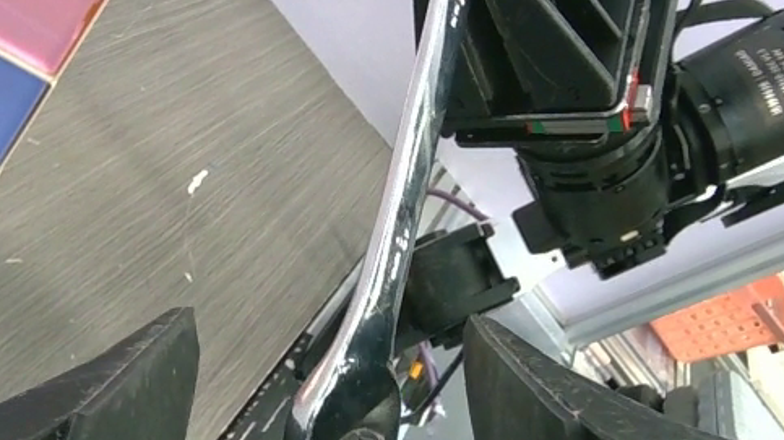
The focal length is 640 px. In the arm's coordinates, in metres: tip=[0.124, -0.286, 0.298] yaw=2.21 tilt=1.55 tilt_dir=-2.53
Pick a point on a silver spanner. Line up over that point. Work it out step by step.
Silver spanner: at (349, 395)
Spot straight below the gripper: (328, 325)
Error right in the picture ≈ -0.003 m
Error up in the picture ≈ -0.023 m
Picture right, in the arm's axes = (cos(yaw), sin(yaw)) = (cos(2.21), sin(2.21)) = (-0.597, 0.803)
Picture up, in the arm's axes = (-sin(yaw), cos(yaw)) = (-0.803, -0.597)
Move = error right · picture right + error up · picture up = -0.003 · (-0.597, 0.803) + (-0.023) · (-0.803, -0.597) = (0.020, 0.011) m
Target = tip + move = (0.124, -0.286) + (0.020, 0.011) = (0.144, -0.275) m
Distance to move = √(0.020² + 0.011²) = 0.023 m
Lined up before moving (within 0.02 m)? 0.023 ≥ 0.02, so no
